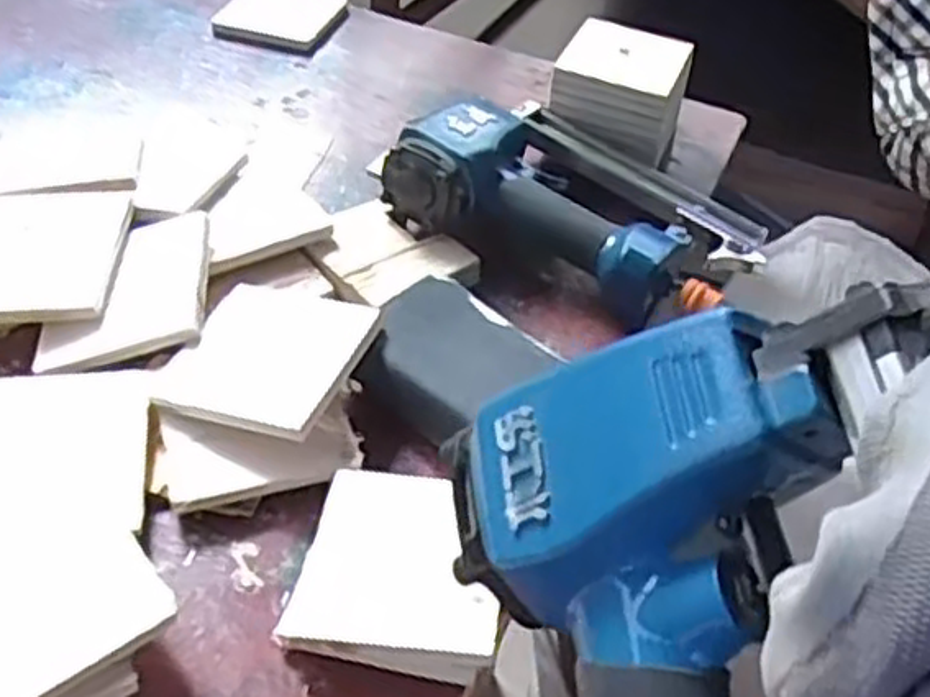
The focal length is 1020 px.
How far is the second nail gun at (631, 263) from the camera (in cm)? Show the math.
Edge pixels: (398, 134), (717, 278)
True size ≈ 23.4 cm
Size in pixels = sqrt((717 - 398)^2 + (278 - 134)^2) = 350 px
Depth = focal length * true size / size in pixels = 1020 * 23.4 / 350 = 68.2 cm
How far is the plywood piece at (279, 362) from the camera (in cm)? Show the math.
Edge pixels: (151, 399), (379, 311)
True size ≈ 13.1 cm
Size in pixels = sqrt((379 - 151)^2 + (399 - 311)^2) = 244 px
Depth = focal length * true size / size in pixels = 1020 * 13.1 / 244 = 54.8 cm
